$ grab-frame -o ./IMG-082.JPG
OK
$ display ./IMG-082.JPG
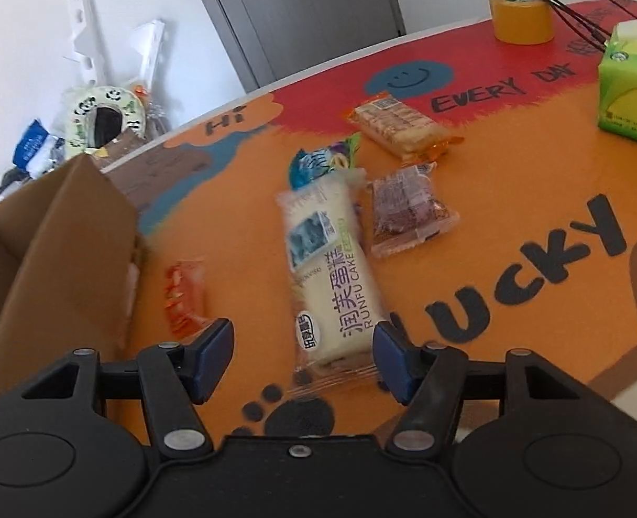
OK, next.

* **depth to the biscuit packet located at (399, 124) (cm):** 27
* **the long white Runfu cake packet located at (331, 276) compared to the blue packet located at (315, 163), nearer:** long white Runfu cake packet
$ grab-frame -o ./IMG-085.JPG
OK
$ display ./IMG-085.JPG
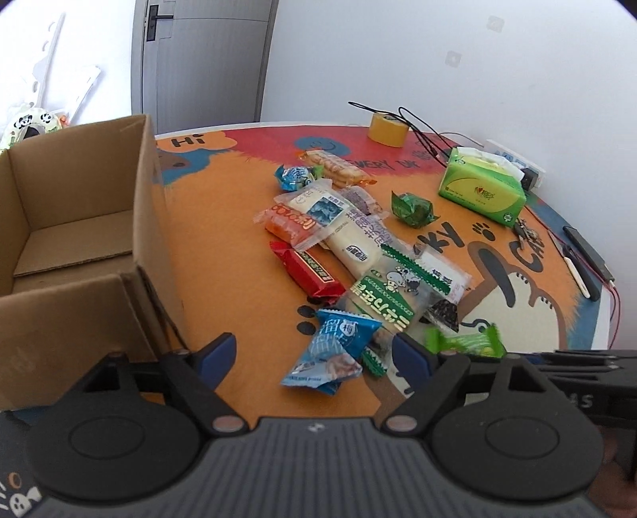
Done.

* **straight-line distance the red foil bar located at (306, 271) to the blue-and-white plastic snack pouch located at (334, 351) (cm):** 8
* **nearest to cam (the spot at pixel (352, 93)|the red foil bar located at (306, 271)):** red foil bar located at (306, 271)
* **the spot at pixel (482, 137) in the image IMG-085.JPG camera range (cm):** 72
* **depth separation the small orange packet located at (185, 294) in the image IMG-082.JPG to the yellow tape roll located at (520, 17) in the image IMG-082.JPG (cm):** 10
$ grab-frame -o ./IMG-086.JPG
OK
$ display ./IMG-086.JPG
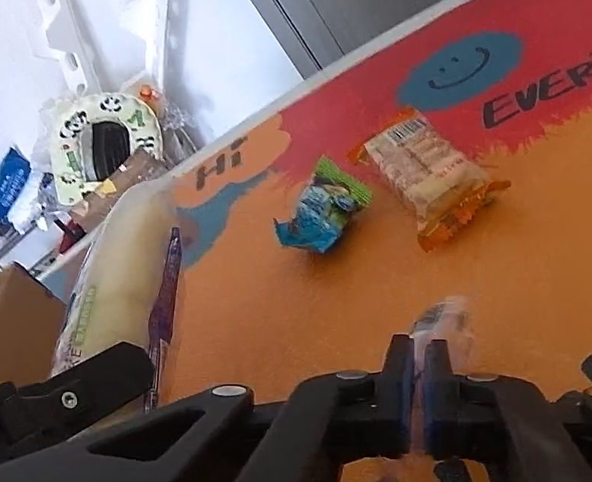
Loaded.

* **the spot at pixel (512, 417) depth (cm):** 8
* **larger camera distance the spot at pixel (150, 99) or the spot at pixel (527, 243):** spot at pixel (150, 99)
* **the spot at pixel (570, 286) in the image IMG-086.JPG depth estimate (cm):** 21
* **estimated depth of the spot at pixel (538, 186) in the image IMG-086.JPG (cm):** 25
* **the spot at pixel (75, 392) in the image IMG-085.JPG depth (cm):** 6
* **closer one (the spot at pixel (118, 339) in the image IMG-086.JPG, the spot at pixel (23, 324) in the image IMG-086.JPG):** spot at pixel (118, 339) in the image IMG-086.JPG
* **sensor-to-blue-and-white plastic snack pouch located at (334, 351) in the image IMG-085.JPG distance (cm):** 16
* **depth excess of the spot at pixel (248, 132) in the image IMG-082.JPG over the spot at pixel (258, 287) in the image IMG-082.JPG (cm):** 15
